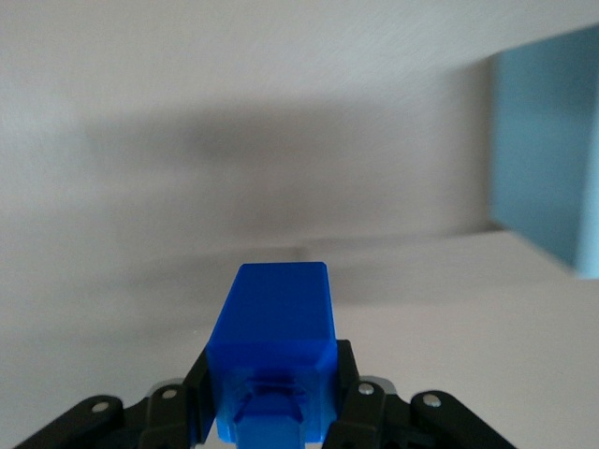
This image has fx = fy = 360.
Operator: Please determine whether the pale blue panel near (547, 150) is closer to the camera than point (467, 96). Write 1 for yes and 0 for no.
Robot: 1
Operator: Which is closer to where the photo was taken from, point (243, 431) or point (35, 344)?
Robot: Point (243, 431).
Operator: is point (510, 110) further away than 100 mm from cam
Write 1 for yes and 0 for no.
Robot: 1
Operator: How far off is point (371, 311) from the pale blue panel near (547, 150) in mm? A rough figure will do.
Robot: ~137 mm.
